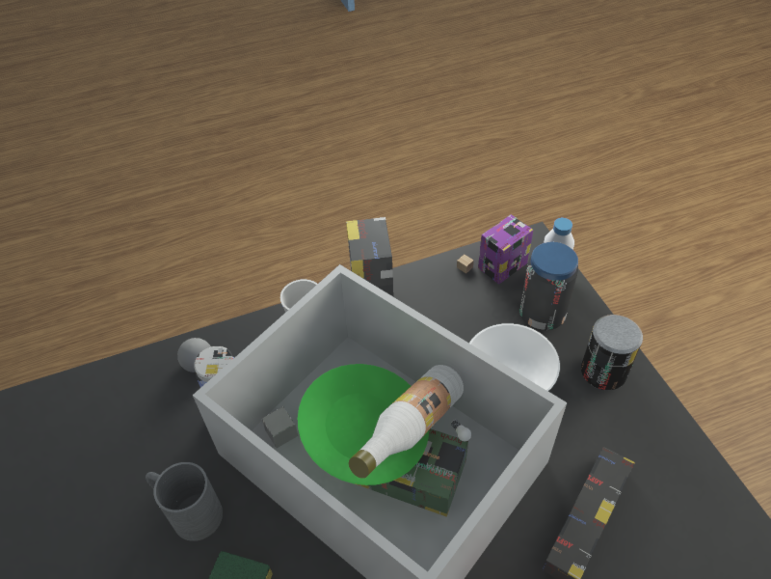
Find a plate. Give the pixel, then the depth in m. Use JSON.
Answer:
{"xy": [352, 421], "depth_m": 1.024}

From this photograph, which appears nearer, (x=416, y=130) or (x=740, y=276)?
(x=740, y=276)

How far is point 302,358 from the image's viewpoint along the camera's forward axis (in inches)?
44.42

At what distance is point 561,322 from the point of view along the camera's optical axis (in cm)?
121.4

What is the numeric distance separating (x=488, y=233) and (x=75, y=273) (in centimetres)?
157.7

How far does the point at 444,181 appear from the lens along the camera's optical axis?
252.7 centimetres

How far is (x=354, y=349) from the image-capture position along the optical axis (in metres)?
1.203

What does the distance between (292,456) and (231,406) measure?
0.127 m

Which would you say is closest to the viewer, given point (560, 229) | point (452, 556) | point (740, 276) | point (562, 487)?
point (452, 556)

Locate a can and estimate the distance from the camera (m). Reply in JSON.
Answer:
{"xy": [611, 351], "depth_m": 1.061}

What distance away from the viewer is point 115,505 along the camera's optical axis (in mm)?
1041

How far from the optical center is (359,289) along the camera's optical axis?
1.088m

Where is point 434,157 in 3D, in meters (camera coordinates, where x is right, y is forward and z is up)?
(0.179, 2.614, 0.484)

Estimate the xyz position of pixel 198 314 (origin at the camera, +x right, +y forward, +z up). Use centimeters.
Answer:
(-57.3, 217.2, -7.5)

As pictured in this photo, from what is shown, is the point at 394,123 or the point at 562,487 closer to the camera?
the point at 562,487

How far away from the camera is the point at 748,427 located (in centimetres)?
187.2

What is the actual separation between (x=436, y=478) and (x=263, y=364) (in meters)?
0.298

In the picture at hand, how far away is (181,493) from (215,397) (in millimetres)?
161

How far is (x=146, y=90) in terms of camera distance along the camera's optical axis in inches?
115.99
